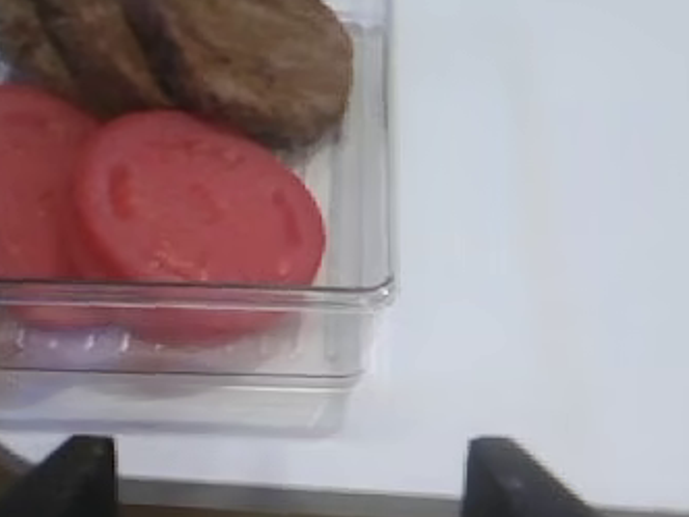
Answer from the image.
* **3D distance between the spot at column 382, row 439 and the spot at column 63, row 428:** 3.8 inches
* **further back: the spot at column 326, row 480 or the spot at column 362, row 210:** The spot at column 362, row 210
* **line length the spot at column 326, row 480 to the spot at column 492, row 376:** 2.5 inches
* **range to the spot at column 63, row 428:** 11.8 inches
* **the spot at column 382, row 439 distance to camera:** 11.9 inches
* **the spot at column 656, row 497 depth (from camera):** 11.6 inches
